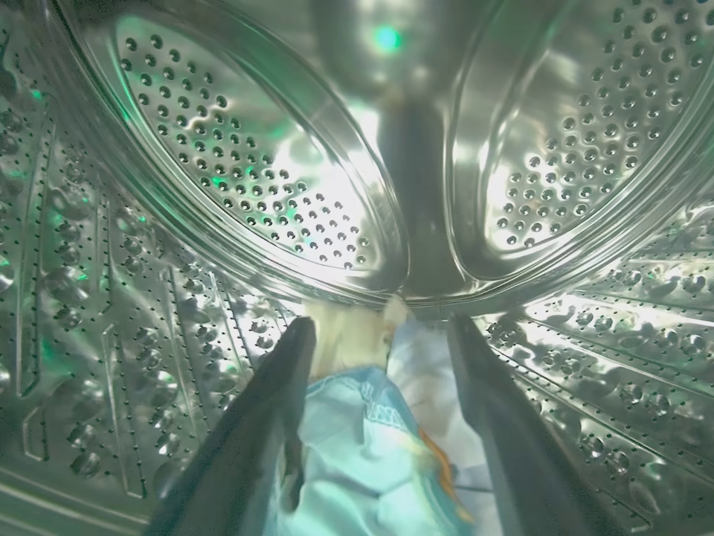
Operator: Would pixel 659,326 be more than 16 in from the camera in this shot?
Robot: no
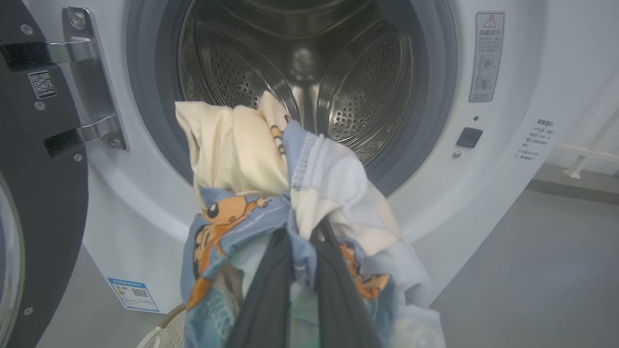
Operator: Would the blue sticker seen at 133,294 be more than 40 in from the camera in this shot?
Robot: no
